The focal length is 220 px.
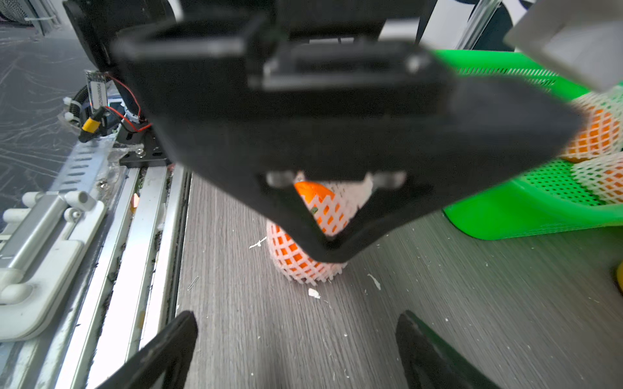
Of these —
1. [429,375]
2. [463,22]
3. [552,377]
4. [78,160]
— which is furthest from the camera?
[463,22]

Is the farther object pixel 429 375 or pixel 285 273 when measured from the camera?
pixel 285 273

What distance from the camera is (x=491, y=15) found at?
582 millimetres

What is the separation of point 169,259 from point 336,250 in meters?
0.184

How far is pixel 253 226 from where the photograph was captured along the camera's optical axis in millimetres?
231

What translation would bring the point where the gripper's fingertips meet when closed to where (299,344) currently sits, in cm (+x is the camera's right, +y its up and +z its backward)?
(-0.1, -5.8, -7.6)

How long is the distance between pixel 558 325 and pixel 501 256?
0.206 feet

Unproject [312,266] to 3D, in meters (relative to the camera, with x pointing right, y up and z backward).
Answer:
(0.009, -0.049, -0.164)

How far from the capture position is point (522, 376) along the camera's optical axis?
0.171 metres

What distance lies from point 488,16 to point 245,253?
839 millimetres

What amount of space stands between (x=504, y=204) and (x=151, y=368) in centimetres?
25.3

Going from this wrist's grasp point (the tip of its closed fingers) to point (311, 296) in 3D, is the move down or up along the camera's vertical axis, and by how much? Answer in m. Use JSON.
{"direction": "down", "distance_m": 0.032}

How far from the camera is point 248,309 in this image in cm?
18.3

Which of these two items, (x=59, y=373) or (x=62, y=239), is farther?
(x=62, y=239)

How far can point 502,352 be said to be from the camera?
0.179 m

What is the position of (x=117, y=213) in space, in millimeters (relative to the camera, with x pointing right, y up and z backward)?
(-188, -17, -225)

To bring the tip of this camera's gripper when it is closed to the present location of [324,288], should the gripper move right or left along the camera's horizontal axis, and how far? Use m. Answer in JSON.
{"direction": "right", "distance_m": 0.021}

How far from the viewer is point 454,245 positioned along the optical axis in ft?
0.775

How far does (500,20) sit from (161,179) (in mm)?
856

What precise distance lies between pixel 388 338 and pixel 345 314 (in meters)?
0.038

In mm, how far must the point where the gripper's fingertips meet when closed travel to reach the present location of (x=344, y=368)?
105

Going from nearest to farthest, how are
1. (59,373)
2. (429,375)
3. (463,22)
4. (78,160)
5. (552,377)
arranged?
(429,375) < (59,373) < (552,377) < (78,160) < (463,22)

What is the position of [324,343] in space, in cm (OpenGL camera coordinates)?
(2.0, -10.9, -17.3)

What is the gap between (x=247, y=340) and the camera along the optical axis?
170mm

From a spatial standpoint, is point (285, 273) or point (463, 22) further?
point (463, 22)

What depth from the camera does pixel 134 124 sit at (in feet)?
0.958

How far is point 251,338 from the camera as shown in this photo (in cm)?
17.1
